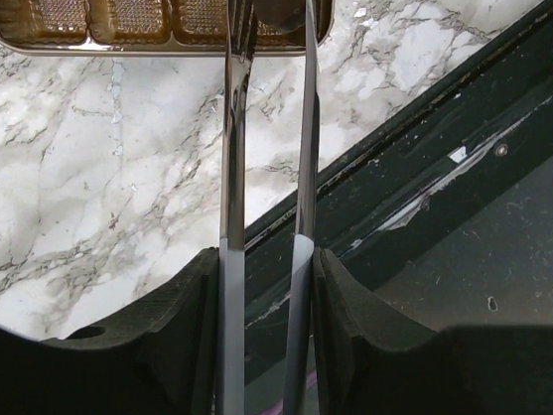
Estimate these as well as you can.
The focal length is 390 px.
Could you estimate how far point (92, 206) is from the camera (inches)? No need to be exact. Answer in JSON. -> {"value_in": 12}
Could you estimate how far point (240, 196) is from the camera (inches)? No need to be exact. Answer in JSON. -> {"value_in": 6}
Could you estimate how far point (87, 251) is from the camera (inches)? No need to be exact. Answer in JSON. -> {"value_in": 12}
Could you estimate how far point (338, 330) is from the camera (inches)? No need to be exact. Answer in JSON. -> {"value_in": 3}
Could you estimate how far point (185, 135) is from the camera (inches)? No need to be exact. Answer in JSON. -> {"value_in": 11}
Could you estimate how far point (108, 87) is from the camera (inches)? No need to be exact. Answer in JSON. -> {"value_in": 10}
